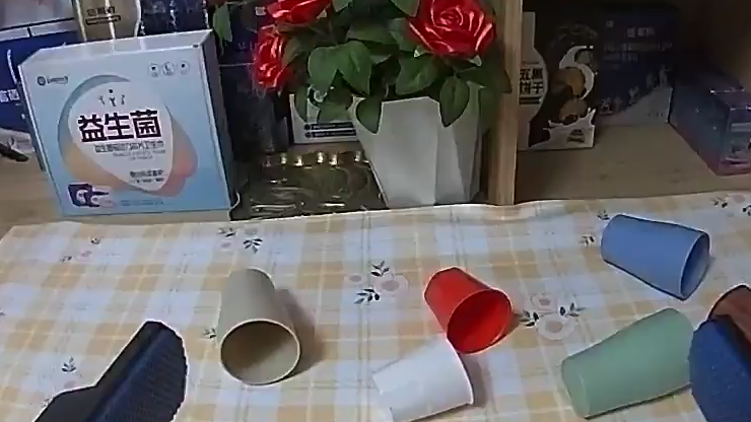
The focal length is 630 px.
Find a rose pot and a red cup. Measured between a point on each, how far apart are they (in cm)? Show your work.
Rose pot: at (423, 162), depth ≈ 72.6 cm
Red cup: at (474, 313), depth ≈ 57.2 cm
Offset across the image ≈ 14.6 cm
Depth offset = 72.6 − 57.2 = 15.4 cm
Straight-line distance = √(offset across the image² + depth offset²) = √(14.6² + 15.4²) = 21.2 cm
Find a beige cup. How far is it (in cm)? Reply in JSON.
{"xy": [260, 350], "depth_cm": 53.9}
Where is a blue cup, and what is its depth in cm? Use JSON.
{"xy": [666, 255], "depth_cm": 59.3}
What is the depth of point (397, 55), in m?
0.613
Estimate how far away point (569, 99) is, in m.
0.926
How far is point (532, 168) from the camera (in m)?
0.915
